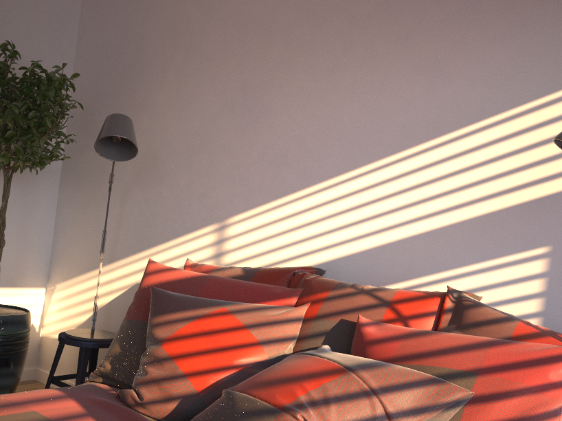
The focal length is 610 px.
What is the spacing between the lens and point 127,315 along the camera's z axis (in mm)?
2472

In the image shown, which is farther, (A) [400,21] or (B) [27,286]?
(B) [27,286]

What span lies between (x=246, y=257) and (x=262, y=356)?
39.3 inches

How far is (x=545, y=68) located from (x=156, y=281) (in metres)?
1.72

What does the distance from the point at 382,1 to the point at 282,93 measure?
0.62 m

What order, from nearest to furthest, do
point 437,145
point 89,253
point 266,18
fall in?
point 437,145 → point 266,18 → point 89,253

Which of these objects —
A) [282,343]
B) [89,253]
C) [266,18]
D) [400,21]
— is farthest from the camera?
[89,253]

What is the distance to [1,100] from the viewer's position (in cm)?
331

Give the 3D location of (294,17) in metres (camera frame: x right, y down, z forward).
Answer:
(0.06, -0.93, 2.99)

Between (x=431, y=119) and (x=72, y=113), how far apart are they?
8.29ft

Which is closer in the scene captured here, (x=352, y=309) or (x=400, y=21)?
(x=352, y=309)

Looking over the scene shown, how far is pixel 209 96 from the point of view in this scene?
328 centimetres

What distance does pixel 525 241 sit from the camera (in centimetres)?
223

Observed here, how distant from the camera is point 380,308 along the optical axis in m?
2.20

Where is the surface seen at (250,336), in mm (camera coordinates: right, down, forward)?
(-106, 437, 2097)

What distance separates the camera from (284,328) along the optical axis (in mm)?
2158

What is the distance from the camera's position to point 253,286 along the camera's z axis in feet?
7.92

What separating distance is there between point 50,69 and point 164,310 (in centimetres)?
241

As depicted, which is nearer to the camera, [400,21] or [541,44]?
[541,44]

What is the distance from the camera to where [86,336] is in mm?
3157

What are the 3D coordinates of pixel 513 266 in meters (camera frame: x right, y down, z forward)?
(0.85, 0.21, 2.25)

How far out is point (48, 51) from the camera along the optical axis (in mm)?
3925

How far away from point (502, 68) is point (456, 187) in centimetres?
48
